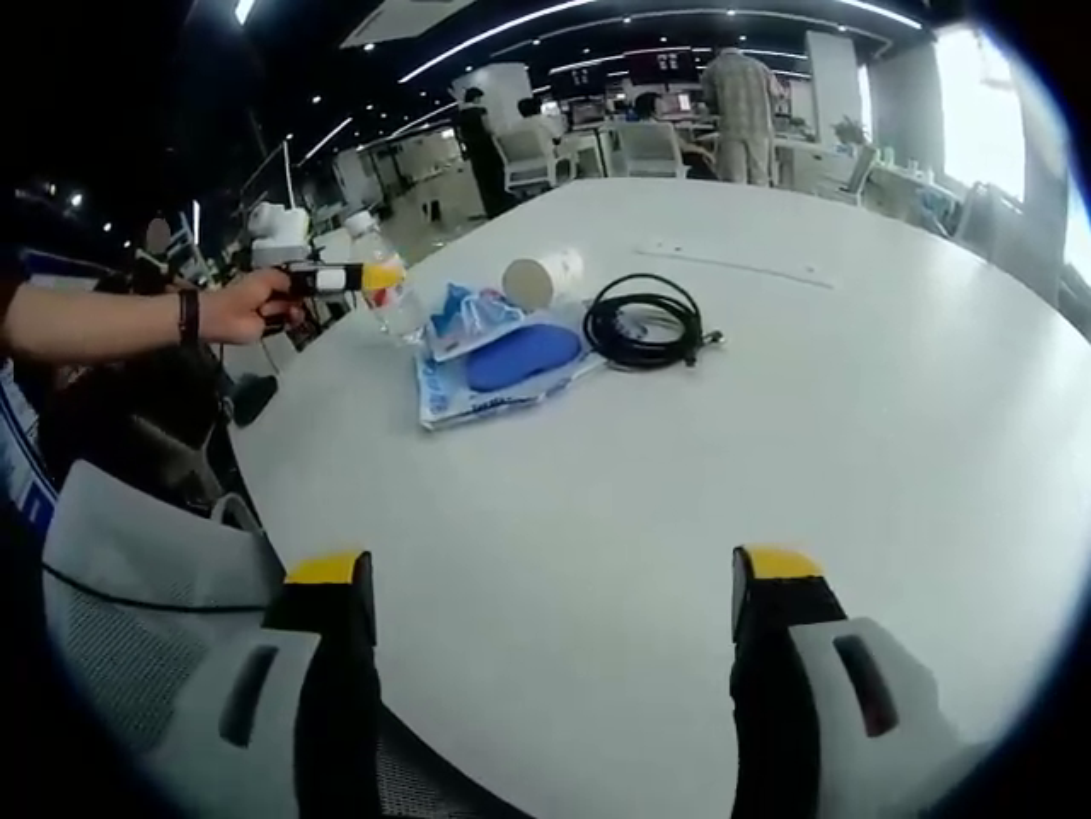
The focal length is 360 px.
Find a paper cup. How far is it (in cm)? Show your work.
Pixel: (536, 282)
Edge pixels: (503, 290), (581, 274)
Size in the image = √((581 − 503)² + (290 − 274)²) = 80 px
Actual size ≈ 9.0 cm
Distance from the camera = focal length × actual size ÷ size in the image = 360 × 9.0 ÷ 80 = 40.5 cm
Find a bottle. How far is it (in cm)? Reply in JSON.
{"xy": [392, 299], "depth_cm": 37.4}
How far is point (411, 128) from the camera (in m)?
3.961
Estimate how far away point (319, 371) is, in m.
0.446
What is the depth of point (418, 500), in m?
0.249
